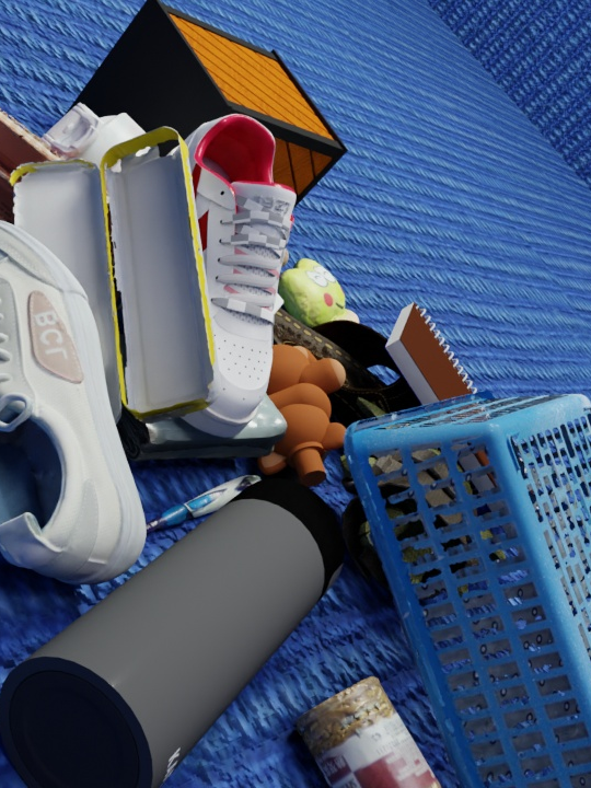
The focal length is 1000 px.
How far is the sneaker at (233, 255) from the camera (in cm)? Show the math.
Edge pixels: (237, 113), (235, 436)
Actual size across the line of sight ~ 21.6 cm
Size in the image = sqrt((237 - 235)**2 + (436 - 113)**2) = 323 px
Depth = focal length * actual size / size in the image = 1000 * 21.6 / 323 = 66.9 cm
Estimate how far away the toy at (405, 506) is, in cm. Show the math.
Edge pixels: (390, 452), (390, 599)
Actual size across the line of sight ~ 11.3 cm
Size in the image = 599 - 452 = 147 px
Depth = focal length * actual size / size in the image = 1000 * 11.3 / 147 = 76.9 cm
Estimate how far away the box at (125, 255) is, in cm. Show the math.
Edge pixels: (109, 147), (170, 416)
Actual size across the line of sight ~ 17.7 cm
Size in the image = sqrt((170 - 109)**2 + (416 - 147)**2) = 276 px
Depth = focal length * actual size / size in the image = 1000 * 17.7 / 276 = 64.1 cm
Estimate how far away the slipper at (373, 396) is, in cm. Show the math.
Edge pixels: (269, 387), (474, 387)
Actual size across the line of sight ~ 17.9 cm
Size in the image = 474 - 269 = 205 px
Depth = focal length * actual size / size in the image = 1000 * 17.9 / 205 = 87.3 cm
